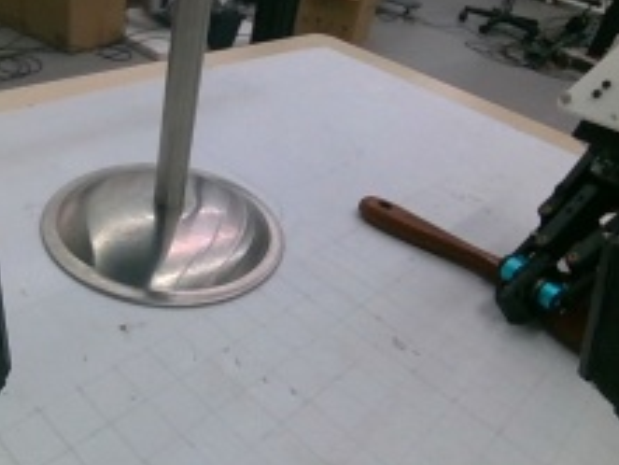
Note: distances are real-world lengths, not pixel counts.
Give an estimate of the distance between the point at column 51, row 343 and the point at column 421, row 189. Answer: roughly 0.316 meters
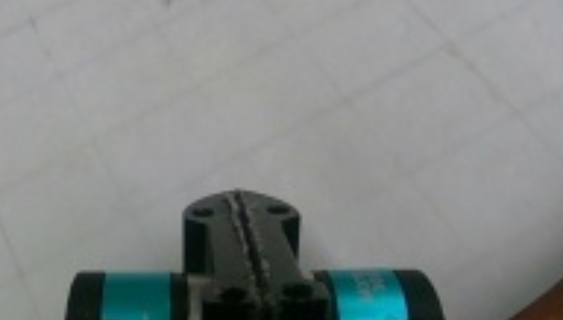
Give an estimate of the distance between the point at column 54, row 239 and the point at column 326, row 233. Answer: roughly 0.051 meters
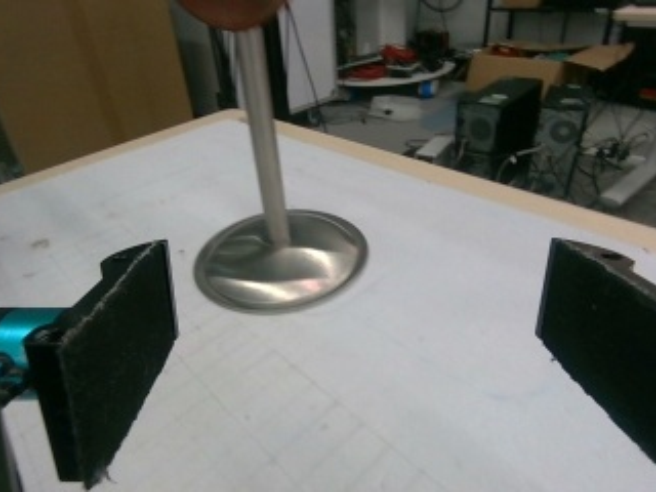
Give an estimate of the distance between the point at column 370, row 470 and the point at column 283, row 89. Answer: roughly 1.607 meters
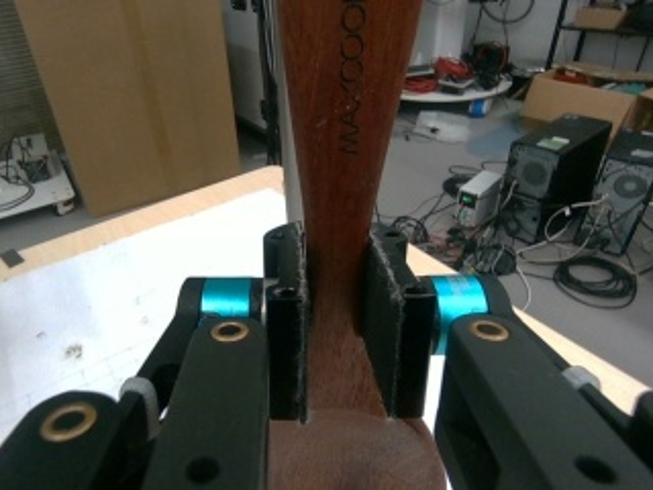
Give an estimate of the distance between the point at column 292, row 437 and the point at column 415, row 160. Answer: roughly 2.437 meters
